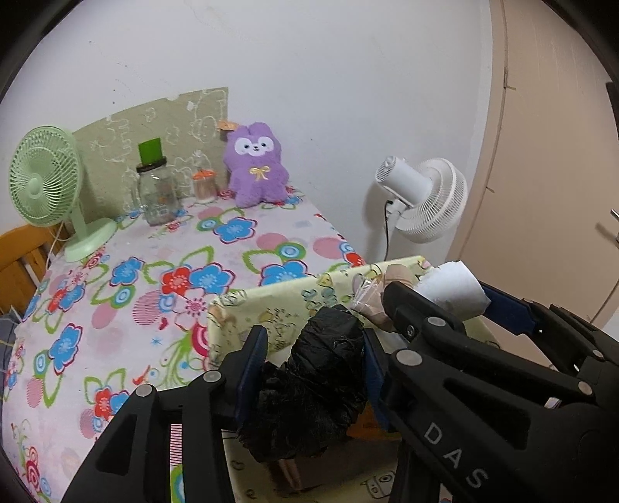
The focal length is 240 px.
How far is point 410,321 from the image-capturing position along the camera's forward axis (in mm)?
86

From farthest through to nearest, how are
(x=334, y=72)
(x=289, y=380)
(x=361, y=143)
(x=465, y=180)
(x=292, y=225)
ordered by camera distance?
(x=361, y=143), (x=465, y=180), (x=334, y=72), (x=292, y=225), (x=289, y=380)

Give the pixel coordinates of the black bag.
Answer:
[317,387]

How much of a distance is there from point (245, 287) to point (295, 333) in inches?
5.31

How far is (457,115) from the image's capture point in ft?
2.232

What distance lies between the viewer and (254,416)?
3.23 inches

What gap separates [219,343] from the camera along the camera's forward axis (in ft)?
0.448

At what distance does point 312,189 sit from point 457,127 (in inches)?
27.16

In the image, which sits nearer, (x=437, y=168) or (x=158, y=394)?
(x=158, y=394)

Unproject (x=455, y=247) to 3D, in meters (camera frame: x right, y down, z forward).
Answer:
(0.766, -0.123, 1.100)

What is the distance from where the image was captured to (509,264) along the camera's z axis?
0.782m

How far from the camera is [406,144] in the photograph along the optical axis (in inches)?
27.90

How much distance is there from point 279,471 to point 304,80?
0.728 metres

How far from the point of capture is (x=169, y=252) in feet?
1.201

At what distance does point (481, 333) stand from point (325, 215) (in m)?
0.681

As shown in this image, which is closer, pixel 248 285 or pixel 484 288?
pixel 484 288

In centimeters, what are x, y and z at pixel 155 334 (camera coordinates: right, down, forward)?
(-19.2, 7.8, 24.0)

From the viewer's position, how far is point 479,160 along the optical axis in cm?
81.0
